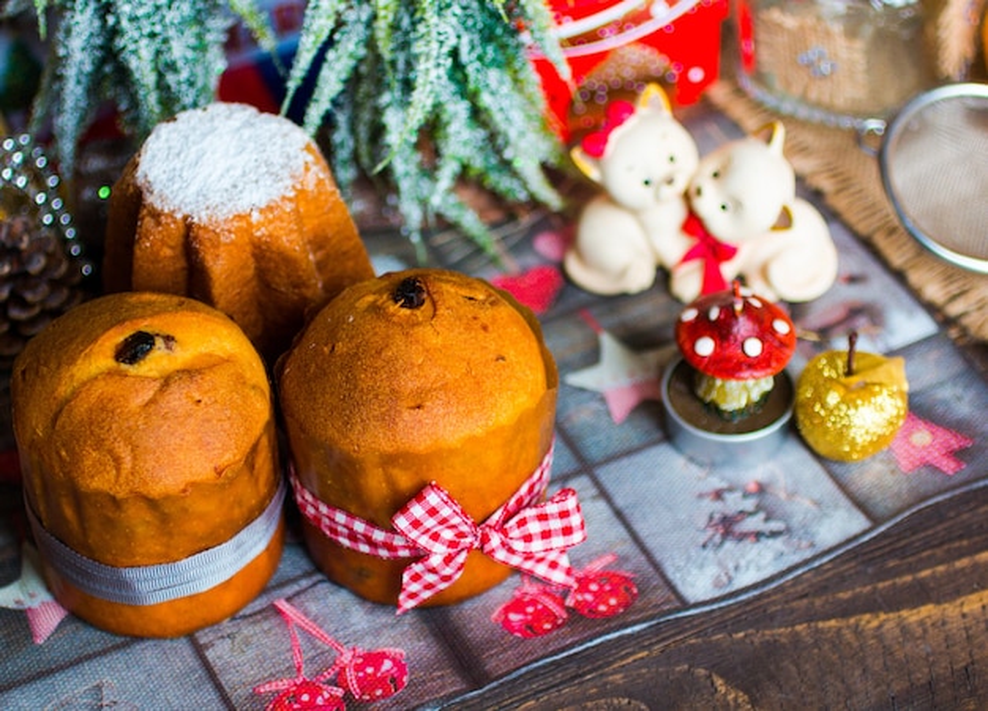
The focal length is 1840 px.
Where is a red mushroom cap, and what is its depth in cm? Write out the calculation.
Position in the image: (736, 335)
Opposite edges: (676, 328), (794, 342)
Span in pixels = sqrt((794 - 676)^2 + (342 - 328)^2) = 119 px
Physical span ≈ 3.3 cm
Distance = focal length * physical span / span in pixels = 1840 * 3.3 / 119 = 51.0 cm
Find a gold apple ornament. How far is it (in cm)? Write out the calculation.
Position in the image: (851, 402)
Opposite edges: (807, 443), (901, 358)
Span in pixels = sqrt((901 - 807)^2 + (443 - 358)^2) = 127 px
Physical span ≈ 3.7 cm
Distance = focal length * physical span / span in pixels = 1840 * 3.7 / 127 = 53.6 cm
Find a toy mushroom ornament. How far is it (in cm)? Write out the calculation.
Position in the image: (729, 377)
Opposite edges: (718, 461), (739, 282)
Span in pixels = sqrt((739 - 718)^2 + (461 - 282)^2) = 180 px
Physical span ≈ 5.2 cm
Distance = focal length * physical span / span in pixels = 1840 * 5.2 / 180 = 53.2 cm
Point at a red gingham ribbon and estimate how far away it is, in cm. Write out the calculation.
Position in the image: (460, 535)
Opposite edges: (311, 522), (586, 535)
Span in pixels = sqrt((586 - 311)^2 + (535 - 522)^2) = 275 px
Physical span ≈ 7.4 cm
Distance = focal length * physical span / span in pixels = 1840 * 7.4 / 275 = 49.5 cm
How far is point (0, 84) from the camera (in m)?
0.642
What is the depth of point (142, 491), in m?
0.460
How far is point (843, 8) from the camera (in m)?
0.663
